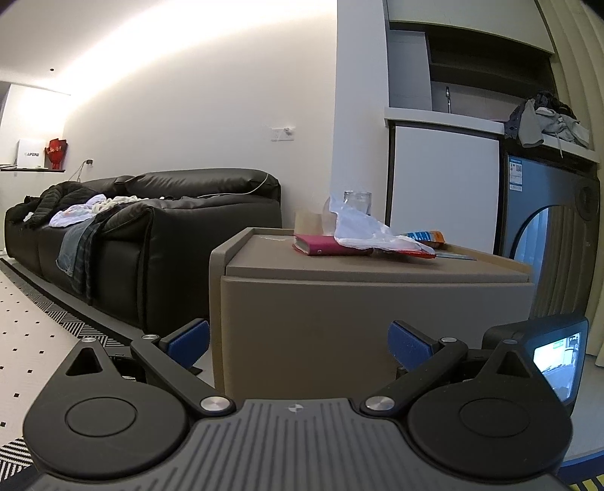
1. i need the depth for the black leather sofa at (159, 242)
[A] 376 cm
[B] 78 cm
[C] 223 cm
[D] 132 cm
[B] 78 cm
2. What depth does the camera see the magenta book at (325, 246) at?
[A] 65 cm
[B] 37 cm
[B] 37 cm
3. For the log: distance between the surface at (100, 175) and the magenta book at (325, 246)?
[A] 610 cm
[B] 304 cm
[B] 304 cm
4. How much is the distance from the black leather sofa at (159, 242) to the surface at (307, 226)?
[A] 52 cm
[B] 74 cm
[A] 52 cm
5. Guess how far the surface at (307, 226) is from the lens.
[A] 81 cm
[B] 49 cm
[B] 49 cm
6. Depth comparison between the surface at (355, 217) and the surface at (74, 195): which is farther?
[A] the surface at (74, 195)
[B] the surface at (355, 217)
[A] the surface at (74, 195)
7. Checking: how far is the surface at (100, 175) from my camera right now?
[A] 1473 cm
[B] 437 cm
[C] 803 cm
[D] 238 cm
[D] 238 cm
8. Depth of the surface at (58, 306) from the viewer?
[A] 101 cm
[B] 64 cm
[A] 101 cm
